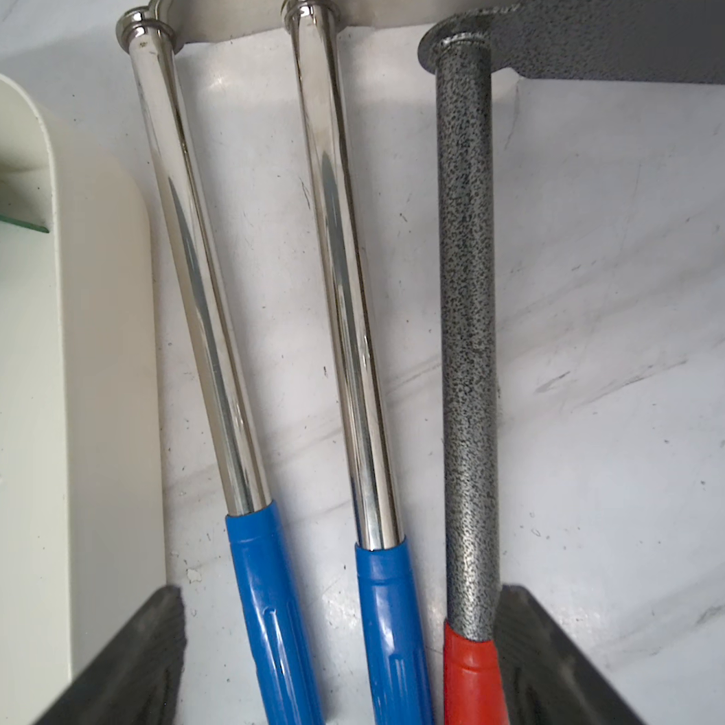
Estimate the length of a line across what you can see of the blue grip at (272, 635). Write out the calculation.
Real size ≈ 2.6 cm
Opposite edges: (250, 641), (304, 629)
Size in pixels = √((304 - 250)² + (641 - 629)²) = 55 px
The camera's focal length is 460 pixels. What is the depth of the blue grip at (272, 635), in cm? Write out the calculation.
Distance = focal length × real size / size in pixels = 460 × 2.6 / 55 = 21.7 cm
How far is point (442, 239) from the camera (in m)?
0.194
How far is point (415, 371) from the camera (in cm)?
22.7
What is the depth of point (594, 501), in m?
0.206
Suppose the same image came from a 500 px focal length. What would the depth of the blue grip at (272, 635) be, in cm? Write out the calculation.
Distance = focal length × real size / size in pixels = 500 × 2.6 / 55 = 23.6 cm
